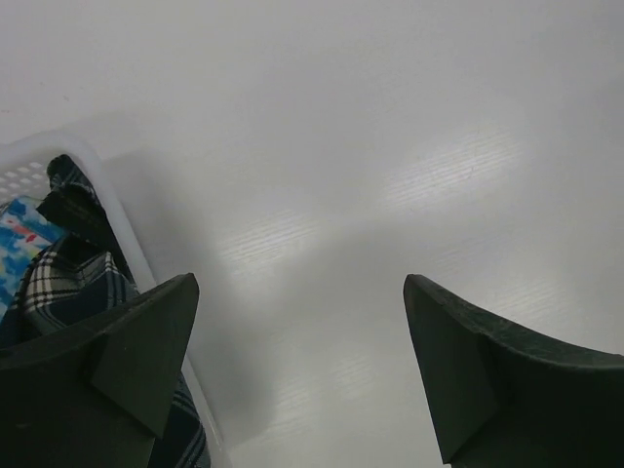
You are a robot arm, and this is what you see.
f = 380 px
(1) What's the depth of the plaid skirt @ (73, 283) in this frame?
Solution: 10.2 inches
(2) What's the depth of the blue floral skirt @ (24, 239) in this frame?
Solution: 10.5 inches
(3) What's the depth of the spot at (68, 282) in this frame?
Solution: 10.1 inches
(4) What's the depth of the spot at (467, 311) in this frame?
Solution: 4.0 inches
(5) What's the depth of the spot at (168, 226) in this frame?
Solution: 15.2 inches
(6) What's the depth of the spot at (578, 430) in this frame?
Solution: 2.2 inches
